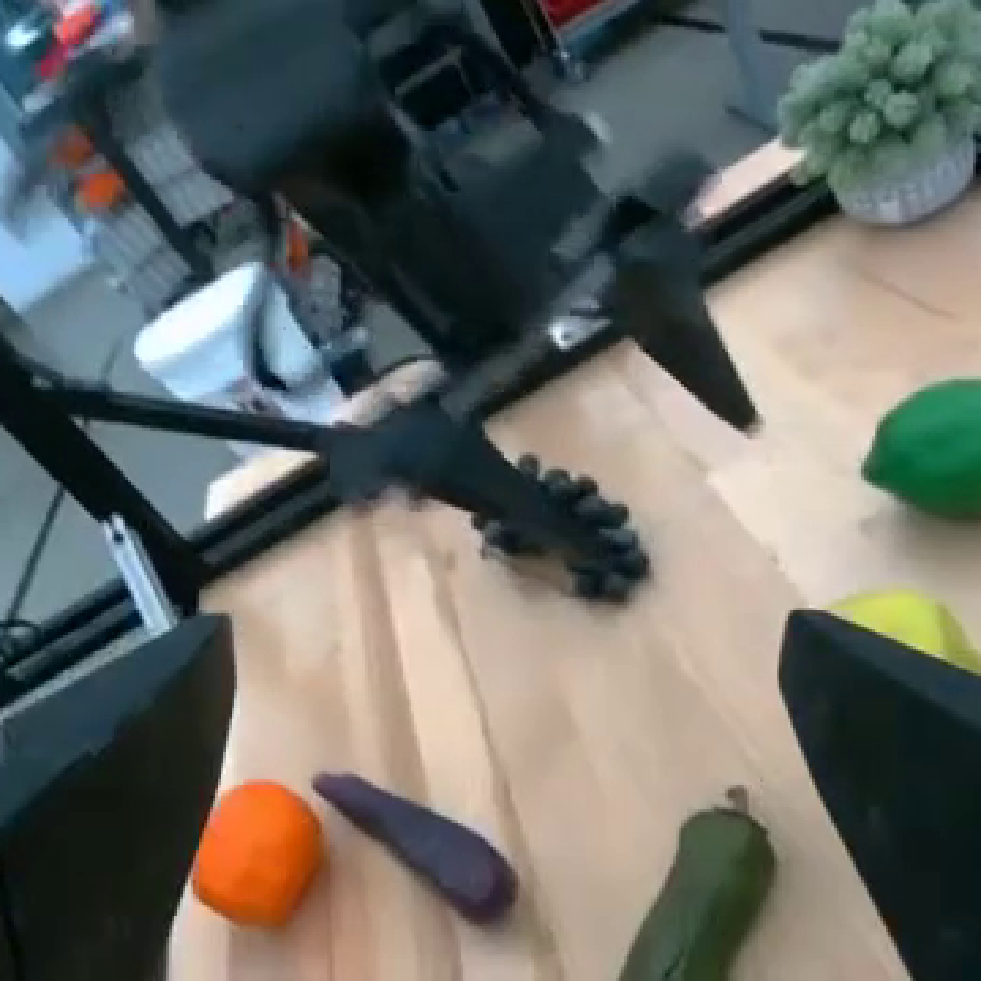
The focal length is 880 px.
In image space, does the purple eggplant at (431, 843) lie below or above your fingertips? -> Below.
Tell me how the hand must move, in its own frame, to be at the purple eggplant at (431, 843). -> Left: 0.6 centimeters; down: 25.6 centimeters; forward: 24.9 centimeters.
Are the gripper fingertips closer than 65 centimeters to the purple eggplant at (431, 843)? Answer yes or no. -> Yes.
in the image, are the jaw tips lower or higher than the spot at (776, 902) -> Higher.
